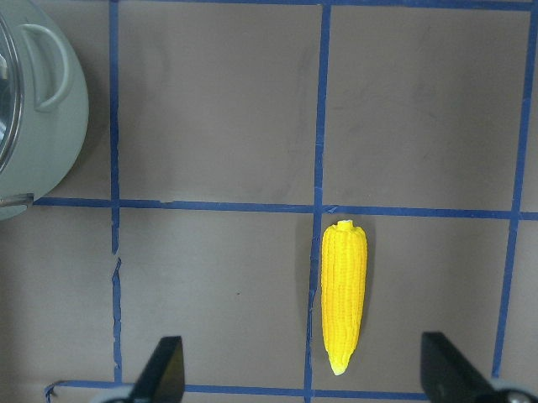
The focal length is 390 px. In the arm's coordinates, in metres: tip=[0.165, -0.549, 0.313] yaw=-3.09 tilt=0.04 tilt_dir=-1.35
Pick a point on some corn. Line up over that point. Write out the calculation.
Corn: pixel (345, 249)
Going straight down, the gripper lands at: (285, 234)
Error right in the image ≈ 0.065 m
Error up in the image ≈ -0.010 m
Image right, in the arm's axes = (cos(yaw), sin(yaw)) = (cos(-3.09), sin(-3.09)) = (-0.999, -0.052)
Image up, in the arm's axes = (-sin(yaw), cos(yaw)) = (0.052, -0.999)
Move = error right × image right + error up × image up = 0.065 × (-0.999, -0.052) + (-0.010) × (0.052, -0.999) = (-0.065, 0.007) m
New position = tip + move = (0.165, -0.549) + (-0.065, 0.007) = (0.100, -0.542) m
Length of the move = √((-0.065)² + 0.007²) = 0.065 m
Lined up already (within 0.02 m)? 0.065 ≥ 0.02, so no
